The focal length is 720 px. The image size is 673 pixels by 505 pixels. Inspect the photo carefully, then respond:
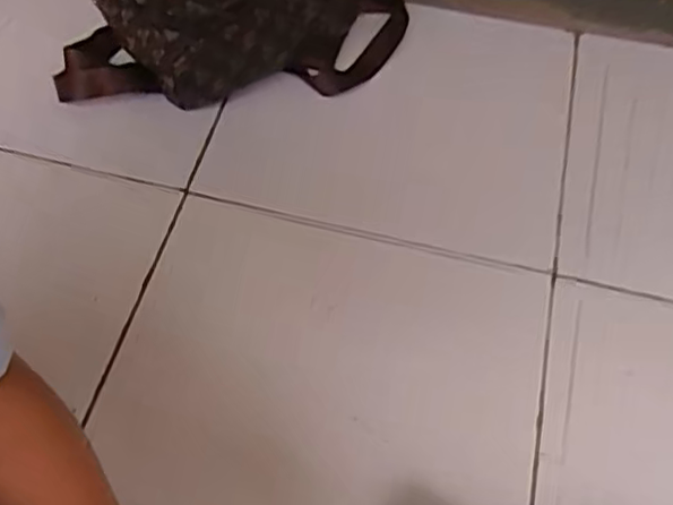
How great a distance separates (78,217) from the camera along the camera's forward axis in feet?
2.595

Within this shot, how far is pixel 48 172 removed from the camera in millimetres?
783

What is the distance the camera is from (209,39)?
2.544 feet

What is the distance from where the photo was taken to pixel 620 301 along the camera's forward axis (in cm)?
75.9

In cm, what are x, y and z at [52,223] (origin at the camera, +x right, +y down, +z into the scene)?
(-32.7, -3.2, 79.4)

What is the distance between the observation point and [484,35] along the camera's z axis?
101.7cm

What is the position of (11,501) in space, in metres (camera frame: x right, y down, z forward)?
(-0.131, 0.100, 0.264)

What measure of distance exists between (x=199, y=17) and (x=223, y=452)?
1.473ft

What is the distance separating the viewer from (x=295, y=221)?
769 mm

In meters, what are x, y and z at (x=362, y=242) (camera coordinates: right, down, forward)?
(0.022, -0.006, 0.756)

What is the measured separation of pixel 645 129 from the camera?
105.8 cm

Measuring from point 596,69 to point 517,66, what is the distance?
0.318ft

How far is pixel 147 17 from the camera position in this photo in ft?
2.604

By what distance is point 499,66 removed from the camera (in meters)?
1.046

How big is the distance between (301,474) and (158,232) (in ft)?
1.017
